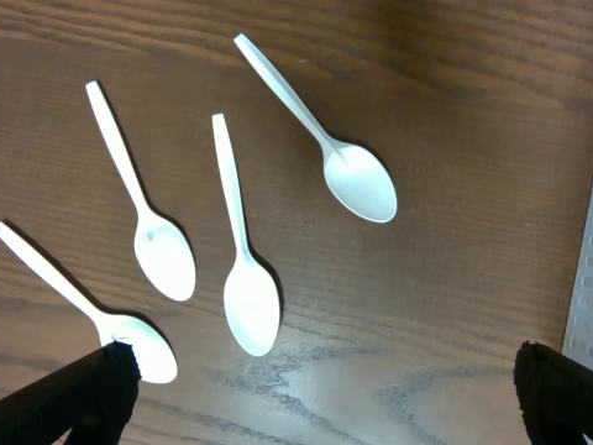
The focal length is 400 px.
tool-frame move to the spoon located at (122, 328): Left: 141 mm / down: 119 mm / forward: 150 mm.
